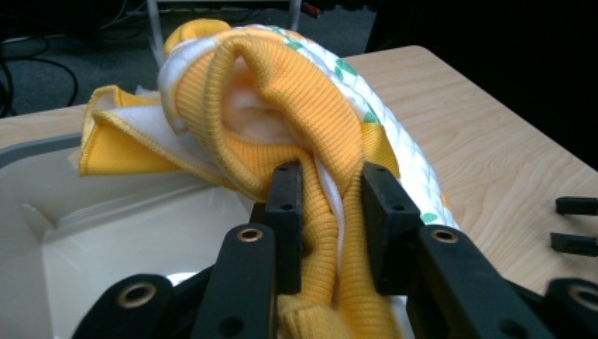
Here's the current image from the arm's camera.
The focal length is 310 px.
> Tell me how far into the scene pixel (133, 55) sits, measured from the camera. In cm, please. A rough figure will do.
152 cm
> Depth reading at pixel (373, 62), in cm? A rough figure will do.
57 cm
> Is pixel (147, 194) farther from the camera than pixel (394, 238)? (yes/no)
Yes
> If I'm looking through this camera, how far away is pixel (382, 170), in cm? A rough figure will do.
10 cm
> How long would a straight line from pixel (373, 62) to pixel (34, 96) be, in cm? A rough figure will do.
139 cm
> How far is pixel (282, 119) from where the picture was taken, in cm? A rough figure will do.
10 cm
